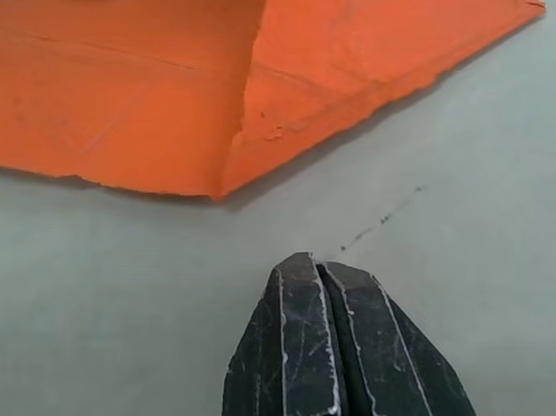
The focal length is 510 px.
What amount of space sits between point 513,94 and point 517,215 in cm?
3.4

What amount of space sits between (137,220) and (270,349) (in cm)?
5.6

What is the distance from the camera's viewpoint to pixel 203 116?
12.0 cm

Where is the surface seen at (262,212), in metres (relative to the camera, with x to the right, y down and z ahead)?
(-0.003, 0.001, 0.111)

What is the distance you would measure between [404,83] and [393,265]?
46 mm

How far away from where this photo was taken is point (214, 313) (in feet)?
0.332

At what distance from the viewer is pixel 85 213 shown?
0.111m

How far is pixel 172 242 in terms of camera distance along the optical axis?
0.355 ft

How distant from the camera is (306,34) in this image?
0.408ft

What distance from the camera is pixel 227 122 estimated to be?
0.392ft

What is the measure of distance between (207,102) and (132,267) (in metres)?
0.043

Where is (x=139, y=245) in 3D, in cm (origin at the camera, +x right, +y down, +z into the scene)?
(-2.9, 0.8, 10.8)

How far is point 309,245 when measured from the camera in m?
0.108

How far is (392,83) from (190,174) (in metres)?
0.053

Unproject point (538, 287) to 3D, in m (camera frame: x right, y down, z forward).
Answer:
(0.052, 0.016, 0.101)

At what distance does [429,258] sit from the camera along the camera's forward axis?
106 mm

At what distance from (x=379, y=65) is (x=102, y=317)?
86mm

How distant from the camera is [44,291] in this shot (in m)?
0.104
